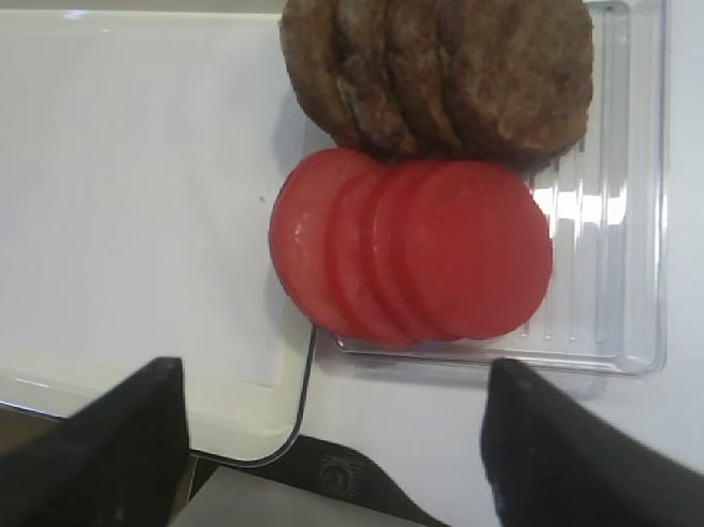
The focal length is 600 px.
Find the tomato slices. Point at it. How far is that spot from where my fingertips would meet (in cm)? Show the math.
Where the fingertips would meet: pixel (335, 402), depth ≈ 12.2 cm
Tomato slices: pixel (415, 248), depth ≈ 24.9 cm
Ahead = object depth − fingertip depth = 24.9 − 12.2 = 12.7 cm
Right of the fingertips ≈ 3.3 cm
Down from the fingertips ≈ -3.8 cm
Distance = √(ahead² + right² + down²) = √(12.7² + 3.3² + (-3.8)²) = 13.7 cm
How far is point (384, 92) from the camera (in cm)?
24.9
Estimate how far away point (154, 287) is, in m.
0.35
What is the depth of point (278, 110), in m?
0.34
